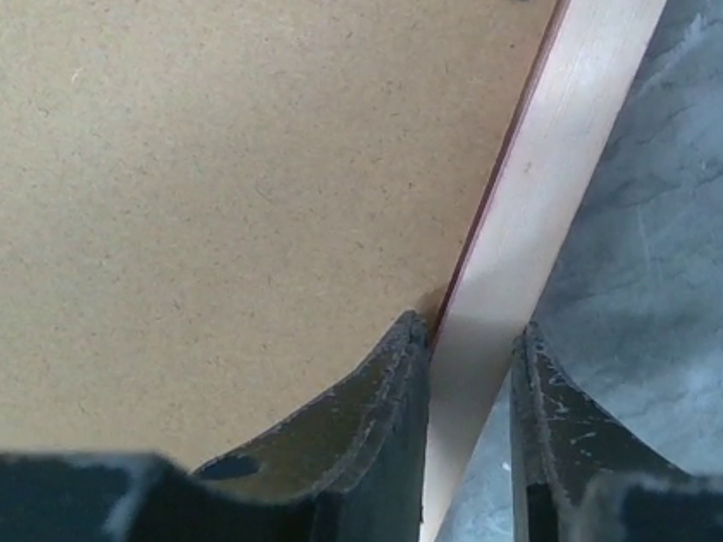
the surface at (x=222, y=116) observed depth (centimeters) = 15.4
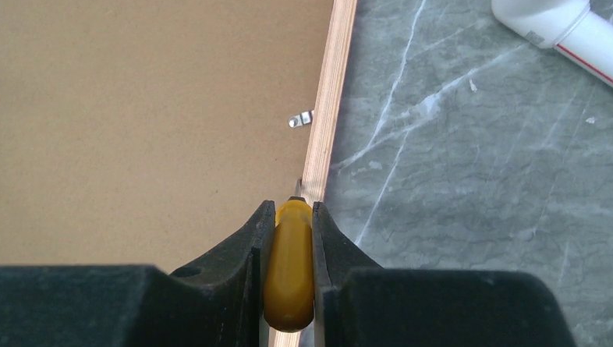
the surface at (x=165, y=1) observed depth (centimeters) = 25.3
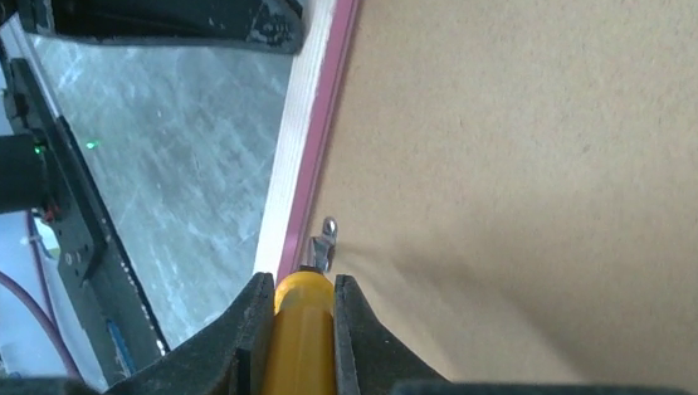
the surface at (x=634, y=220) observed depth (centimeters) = 13.7
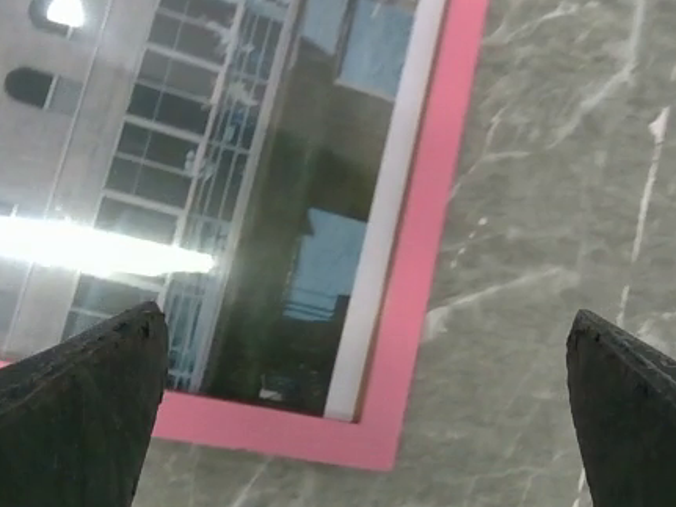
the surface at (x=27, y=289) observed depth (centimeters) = 31.1
